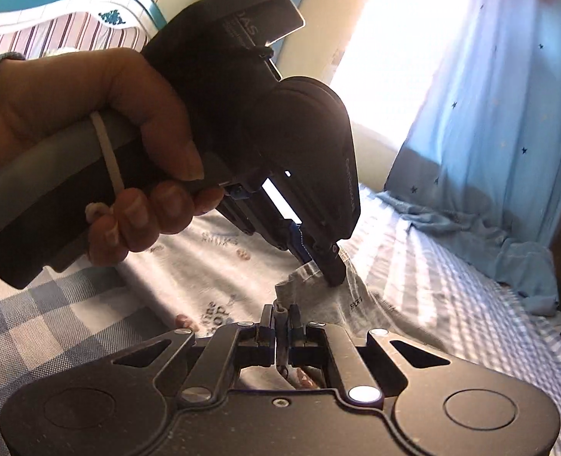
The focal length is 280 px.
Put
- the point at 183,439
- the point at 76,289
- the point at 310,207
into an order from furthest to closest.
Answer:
the point at 76,289
the point at 310,207
the point at 183,439

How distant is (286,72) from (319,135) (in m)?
1.59

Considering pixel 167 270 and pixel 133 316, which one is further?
pixel 167 270

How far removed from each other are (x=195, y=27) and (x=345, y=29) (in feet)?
5.29

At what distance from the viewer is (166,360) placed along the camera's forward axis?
6.6 centimetres

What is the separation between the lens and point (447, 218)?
1045mm

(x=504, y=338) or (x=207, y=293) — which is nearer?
(x=207, y=293)

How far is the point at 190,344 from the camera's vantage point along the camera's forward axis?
0.262 ft

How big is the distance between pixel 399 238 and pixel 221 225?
1.778 feet

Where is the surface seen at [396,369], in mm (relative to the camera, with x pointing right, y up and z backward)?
(30, -36, -63)

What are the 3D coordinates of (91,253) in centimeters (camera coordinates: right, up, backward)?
(-7.8, -0.9, -9.9)

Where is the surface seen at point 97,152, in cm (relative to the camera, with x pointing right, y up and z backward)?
(-7.0, 3.0, -9.1)

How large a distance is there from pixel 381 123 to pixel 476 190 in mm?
600

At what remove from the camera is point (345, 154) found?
0.389 feet

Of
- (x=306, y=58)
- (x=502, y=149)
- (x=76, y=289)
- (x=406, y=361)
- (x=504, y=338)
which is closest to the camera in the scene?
(x=406, y=361)

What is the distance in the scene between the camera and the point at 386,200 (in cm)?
116.6

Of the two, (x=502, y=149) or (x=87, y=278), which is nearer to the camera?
(x=87, y=278)

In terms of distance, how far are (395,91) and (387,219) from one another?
2.751 ft

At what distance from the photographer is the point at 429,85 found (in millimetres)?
1178

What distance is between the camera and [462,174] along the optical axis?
1189 mm

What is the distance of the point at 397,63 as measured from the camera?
124.6 centimetres

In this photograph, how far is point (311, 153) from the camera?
0.12 meters

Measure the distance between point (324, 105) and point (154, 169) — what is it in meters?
0.07
